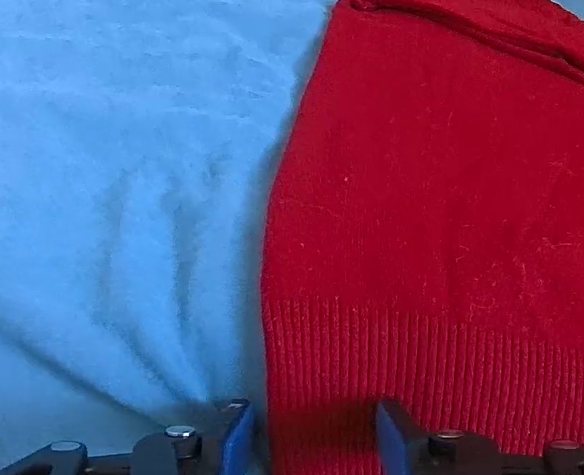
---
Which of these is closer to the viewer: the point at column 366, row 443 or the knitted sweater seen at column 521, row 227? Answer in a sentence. The closer one is the point at column 366, row 443.
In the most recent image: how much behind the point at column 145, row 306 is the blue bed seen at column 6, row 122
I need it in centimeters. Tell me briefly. Close to 4.8cm.
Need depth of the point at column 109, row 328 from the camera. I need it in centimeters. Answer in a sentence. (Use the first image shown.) It's 14.8cm away.
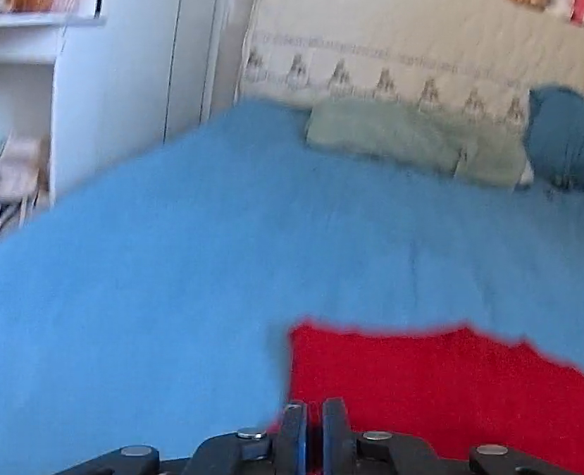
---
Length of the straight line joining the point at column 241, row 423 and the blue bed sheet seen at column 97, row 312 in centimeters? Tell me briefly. ~22.4cm
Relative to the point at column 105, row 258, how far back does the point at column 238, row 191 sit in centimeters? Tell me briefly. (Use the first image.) by 2.7cm
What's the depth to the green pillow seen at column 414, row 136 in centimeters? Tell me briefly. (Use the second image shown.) Close to 143.1cm.
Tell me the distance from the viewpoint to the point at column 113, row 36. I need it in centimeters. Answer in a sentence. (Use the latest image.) It's about 116.6cm away.
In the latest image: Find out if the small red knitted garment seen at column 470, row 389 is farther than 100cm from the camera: No
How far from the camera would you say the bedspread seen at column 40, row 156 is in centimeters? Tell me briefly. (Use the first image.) Maybe 19.2cm.
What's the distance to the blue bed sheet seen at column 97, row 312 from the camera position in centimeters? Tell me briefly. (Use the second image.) About 54.7cm from the camera.
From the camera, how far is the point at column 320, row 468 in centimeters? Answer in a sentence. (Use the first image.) I'd say 12.9cm.
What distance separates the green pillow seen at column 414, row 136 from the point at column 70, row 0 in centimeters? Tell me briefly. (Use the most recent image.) About 96.6cm.
